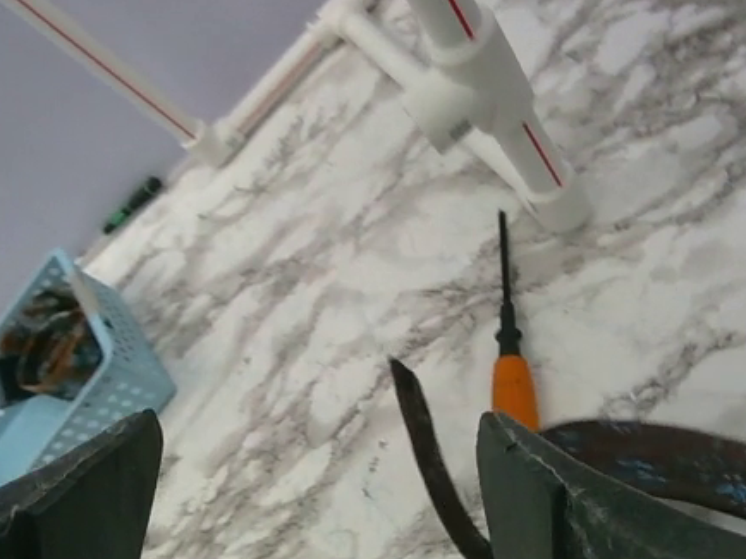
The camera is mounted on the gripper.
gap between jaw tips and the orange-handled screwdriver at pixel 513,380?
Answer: 28.6cm
